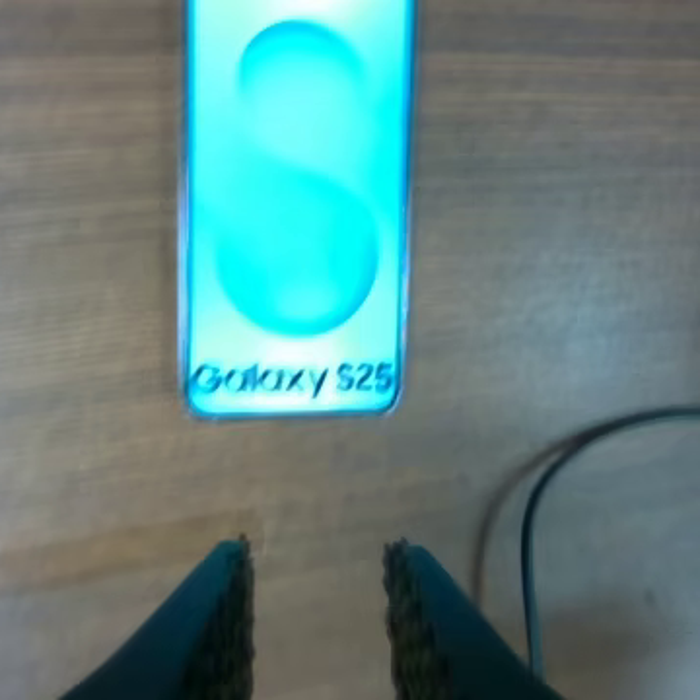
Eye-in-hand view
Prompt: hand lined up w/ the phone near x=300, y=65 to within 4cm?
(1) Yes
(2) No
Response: 2

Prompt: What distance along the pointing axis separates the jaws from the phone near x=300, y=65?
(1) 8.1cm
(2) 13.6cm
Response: 2

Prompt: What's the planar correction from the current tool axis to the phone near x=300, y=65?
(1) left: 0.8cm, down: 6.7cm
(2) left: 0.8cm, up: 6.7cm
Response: 2

